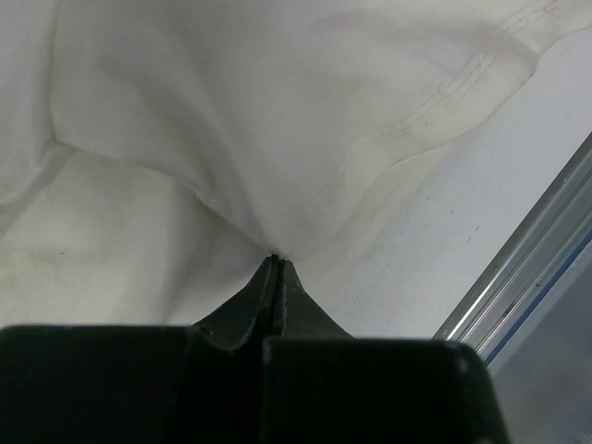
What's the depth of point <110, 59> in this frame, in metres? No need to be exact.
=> 0.11 m
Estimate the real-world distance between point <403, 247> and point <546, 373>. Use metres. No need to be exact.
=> 0.27 m
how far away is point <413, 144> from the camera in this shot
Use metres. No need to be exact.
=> 0.16 m
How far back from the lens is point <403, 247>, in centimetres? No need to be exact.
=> 19 cm
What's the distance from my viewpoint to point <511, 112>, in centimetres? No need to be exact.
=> 18 cm
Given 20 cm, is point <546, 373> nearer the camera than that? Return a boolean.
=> false
